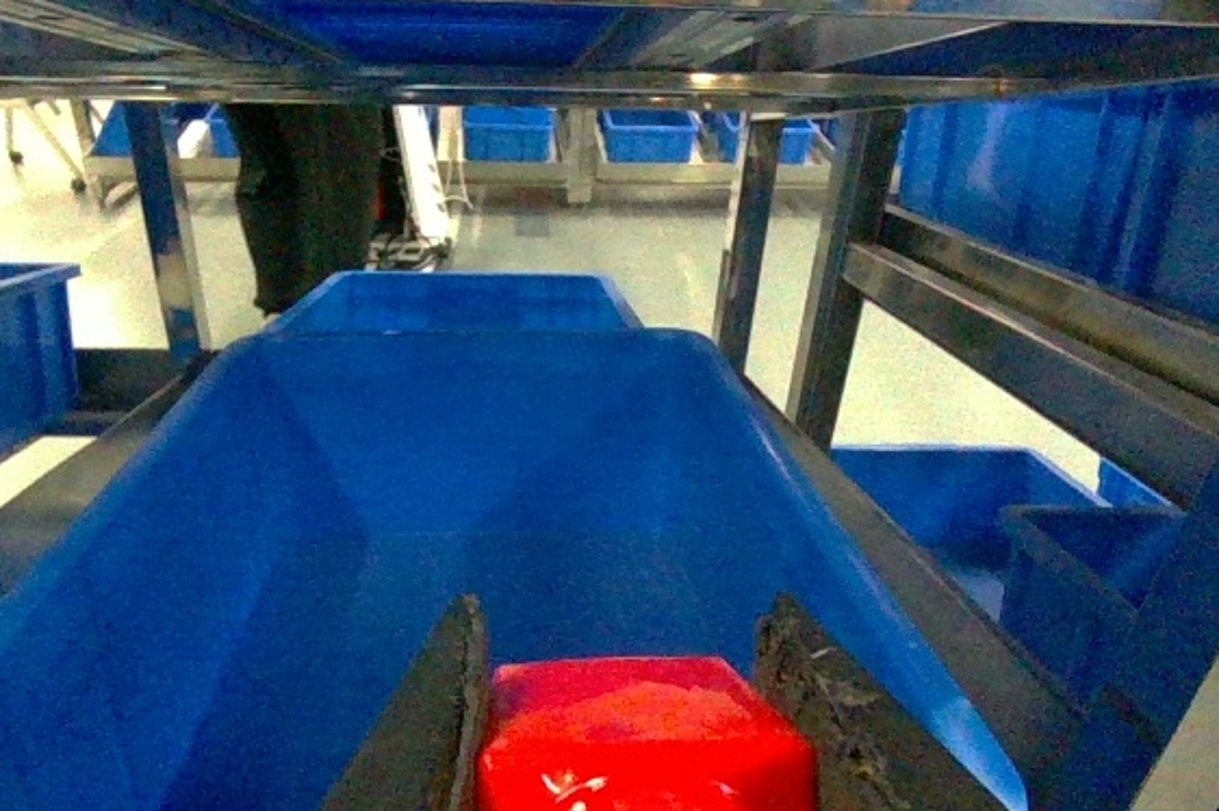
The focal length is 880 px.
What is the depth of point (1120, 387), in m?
0.548
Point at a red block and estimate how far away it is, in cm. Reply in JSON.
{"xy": [643, 783], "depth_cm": 7.6}
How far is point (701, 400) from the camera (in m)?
0.580
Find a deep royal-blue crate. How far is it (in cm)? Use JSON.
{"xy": [374, 523], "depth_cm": 66.2}
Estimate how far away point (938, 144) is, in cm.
90.0
